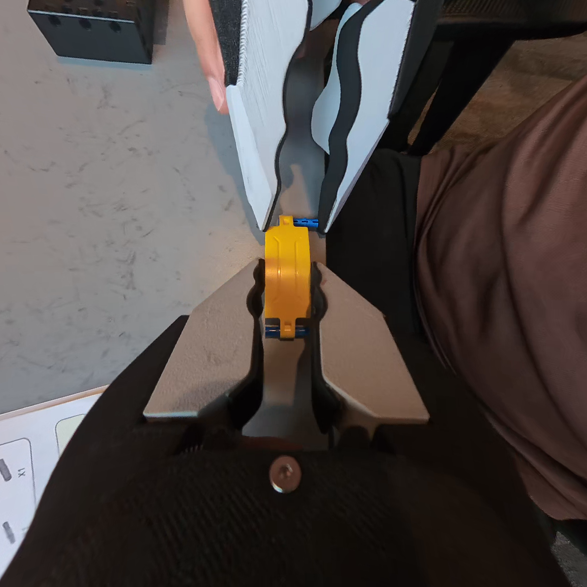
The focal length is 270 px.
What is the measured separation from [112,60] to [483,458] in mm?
267

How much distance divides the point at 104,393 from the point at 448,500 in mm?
79

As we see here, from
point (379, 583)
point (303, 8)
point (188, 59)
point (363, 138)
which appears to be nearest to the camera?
point (379, 583)

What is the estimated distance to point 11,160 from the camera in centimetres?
14.7

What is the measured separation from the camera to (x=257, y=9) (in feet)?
0.303

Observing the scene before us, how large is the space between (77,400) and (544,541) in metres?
0.166

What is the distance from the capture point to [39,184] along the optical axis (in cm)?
14.6

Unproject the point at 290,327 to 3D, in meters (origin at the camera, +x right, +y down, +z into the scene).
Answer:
(-0.002, 0.018, 0.140)

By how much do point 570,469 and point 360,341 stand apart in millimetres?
253

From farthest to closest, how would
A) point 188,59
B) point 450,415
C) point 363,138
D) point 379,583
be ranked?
1. point 188,59
2. point 363,138
3. point 450,415
4. point 379,583

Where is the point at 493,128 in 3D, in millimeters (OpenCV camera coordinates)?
(787, -652, 1055)

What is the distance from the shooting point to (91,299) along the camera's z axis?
0.453ft

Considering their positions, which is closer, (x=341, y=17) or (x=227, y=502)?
(x=227, y=502)

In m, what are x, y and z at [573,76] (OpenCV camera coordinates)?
(1.218, -0.944, 1.166)

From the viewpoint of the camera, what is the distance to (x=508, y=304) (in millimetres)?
191

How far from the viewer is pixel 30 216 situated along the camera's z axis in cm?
14.2

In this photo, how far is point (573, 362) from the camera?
6.49 inches

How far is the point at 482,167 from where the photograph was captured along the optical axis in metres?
0.232

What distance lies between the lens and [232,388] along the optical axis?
2.74 inches

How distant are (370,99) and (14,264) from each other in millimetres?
197

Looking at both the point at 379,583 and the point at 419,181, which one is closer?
the point at 379,583

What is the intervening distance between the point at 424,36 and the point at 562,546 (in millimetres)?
1304

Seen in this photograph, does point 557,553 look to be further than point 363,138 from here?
Yes
